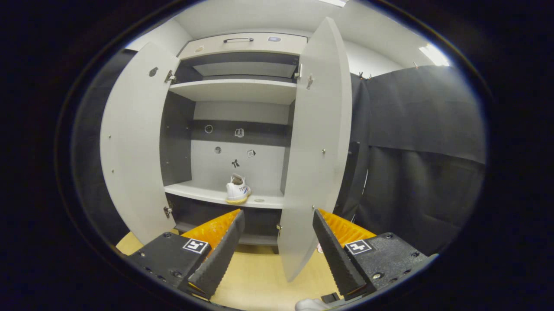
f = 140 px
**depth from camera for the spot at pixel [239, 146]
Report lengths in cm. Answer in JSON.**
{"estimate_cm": 67.5}

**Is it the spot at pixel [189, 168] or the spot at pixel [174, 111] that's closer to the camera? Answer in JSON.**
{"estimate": "spot at pixel [174, 111]"}

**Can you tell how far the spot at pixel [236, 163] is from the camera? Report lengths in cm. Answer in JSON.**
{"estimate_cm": 68.7}

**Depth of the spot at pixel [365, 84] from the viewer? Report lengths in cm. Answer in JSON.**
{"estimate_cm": 90.2}

